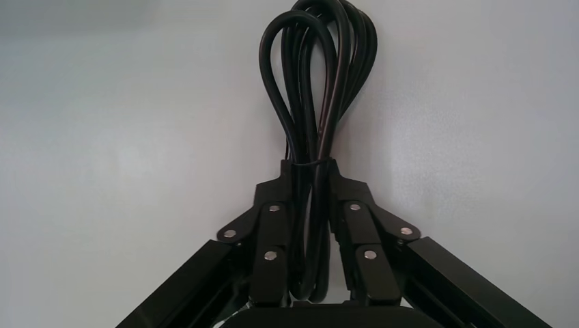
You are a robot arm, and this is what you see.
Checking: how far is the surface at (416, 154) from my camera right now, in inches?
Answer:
7.2 in
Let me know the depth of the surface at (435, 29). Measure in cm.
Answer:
17.6 cm
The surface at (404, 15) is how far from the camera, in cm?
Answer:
17.7 cm
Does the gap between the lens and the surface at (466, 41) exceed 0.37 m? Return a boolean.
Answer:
False
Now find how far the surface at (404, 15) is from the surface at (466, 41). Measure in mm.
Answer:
40 mm
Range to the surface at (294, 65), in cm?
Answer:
15.8 cm
